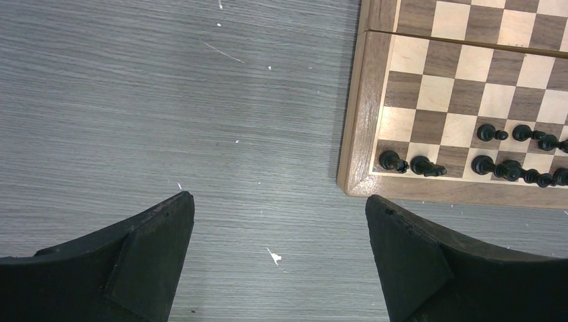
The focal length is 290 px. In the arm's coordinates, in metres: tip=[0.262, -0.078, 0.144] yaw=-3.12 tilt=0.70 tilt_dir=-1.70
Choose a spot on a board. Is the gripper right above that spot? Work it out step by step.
Board: at (435, 87)
Going straight down, the gripper lands at: (264, 156)
Offset right in the image ~ 0.147 m
Offset up in the image ~ 0.063 m
Image right, in the arm's axes = (cos(yaw), sin(yaw)) = (cos(-3.12), sin(-3.12)) = (-1.000, -0.022)
Image up, in the arm's axes = (-sin(yaw), cos(yaw)) = (0.022, -1.000)
Move = offset right * image right + offset up * image up = 0.147 * (-1.000, -0.022) + 0.063 * (0.022, -1.000) = (-0.146, -0.066) m
New position = tip + move = (0.262, -0.078) + (-0.146, -0.066) = (0.116, -0.144) m
Distance to move = sqrt((-0.146)**2 + (-0.066)**2) = 0.160 m
Lined up (within 0.02 m)? 0.160 >= 0.02, so no
